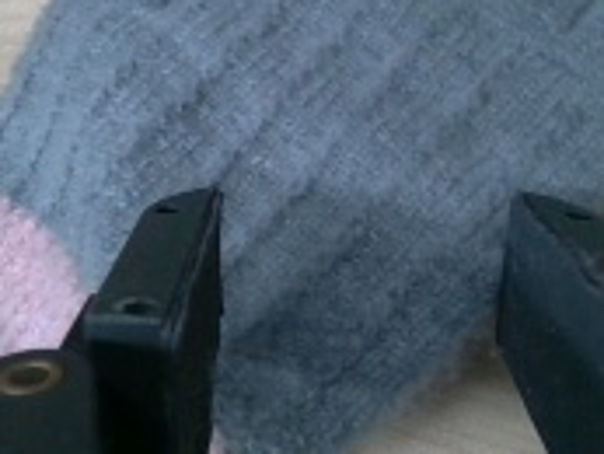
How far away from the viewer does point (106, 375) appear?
70 mm

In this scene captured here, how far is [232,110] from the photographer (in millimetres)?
132

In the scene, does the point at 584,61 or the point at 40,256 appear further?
the point at 40,256

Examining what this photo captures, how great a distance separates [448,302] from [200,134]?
5.3cm

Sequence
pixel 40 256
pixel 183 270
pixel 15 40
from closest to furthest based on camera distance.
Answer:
1. pixel 183 270
2. pixel 40 256
3. pixel 15 40

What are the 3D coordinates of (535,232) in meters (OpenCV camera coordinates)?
(0.027, 0.001, 0.087)

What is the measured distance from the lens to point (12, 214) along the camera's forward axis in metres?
0.145

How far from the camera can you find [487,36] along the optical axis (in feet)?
0.409

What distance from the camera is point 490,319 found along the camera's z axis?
106 millimetres

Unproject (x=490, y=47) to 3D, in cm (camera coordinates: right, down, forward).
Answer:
(3.1, -3.0, 12.4)

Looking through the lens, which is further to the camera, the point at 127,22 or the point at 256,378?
the point at 127,22

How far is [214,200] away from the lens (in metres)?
0.096

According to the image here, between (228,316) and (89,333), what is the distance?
0.168 feet

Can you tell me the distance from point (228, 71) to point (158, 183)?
2.7cm

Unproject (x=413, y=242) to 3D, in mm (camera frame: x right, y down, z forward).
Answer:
(18, 2, 120)

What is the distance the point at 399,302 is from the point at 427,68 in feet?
0.130

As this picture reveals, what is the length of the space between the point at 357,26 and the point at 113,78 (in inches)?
1.81

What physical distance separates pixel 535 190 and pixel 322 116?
4.0 centimetres

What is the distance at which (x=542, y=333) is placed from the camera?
0.086 metres

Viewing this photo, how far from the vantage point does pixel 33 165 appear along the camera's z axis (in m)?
0.145

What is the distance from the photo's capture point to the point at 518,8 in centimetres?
12.4

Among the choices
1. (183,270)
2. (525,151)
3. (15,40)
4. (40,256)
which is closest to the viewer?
(183,270)

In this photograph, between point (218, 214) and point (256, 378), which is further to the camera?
point (256, 378)
